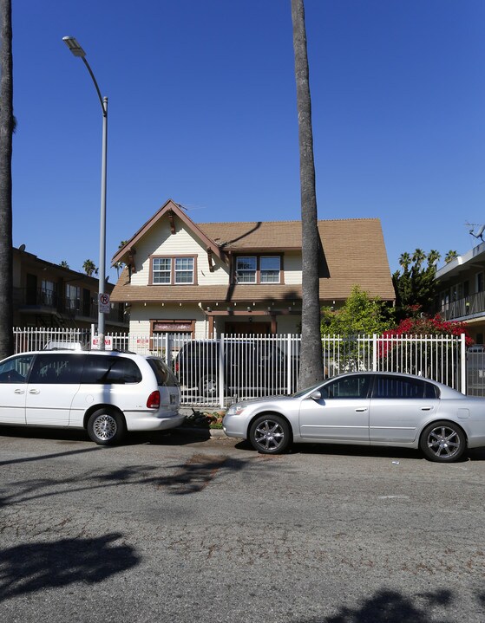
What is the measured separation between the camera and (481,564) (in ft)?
14.5

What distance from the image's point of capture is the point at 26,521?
5.29 meters

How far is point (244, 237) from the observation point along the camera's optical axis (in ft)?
81.1

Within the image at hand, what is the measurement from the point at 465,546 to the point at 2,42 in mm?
15508

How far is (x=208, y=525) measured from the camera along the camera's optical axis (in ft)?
17.2

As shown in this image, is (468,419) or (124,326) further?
(124,326)

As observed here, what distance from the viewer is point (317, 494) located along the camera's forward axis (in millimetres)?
6465

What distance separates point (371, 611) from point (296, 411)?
5.40 m

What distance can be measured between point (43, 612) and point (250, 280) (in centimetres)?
2072

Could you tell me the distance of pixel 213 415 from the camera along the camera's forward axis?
12492 mm

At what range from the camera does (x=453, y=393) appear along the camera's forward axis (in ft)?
29.0

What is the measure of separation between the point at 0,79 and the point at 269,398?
11213 millimetres

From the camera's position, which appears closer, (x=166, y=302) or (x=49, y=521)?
(x=49, y=521)

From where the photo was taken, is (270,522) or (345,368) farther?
(345,368)

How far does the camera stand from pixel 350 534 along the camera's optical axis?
5062 millimetres

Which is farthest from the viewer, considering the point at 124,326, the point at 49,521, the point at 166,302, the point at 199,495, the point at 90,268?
the point at 90,268

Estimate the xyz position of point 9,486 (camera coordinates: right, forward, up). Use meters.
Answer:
(-2.76, 6.56, -2.08)

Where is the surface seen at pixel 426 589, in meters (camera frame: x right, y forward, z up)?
(1.31, 3.95, -1.99)

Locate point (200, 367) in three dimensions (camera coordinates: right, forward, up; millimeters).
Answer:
(-1105, 14672, -1496)

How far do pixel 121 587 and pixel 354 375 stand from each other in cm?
600

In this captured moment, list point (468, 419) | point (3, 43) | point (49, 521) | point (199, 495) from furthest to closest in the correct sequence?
1. point (3, 43)
2. point (468, 419)
3. point (199, 495)
4. point (49, 521)

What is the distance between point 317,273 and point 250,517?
26.6 feet

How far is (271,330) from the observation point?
75.9 feet
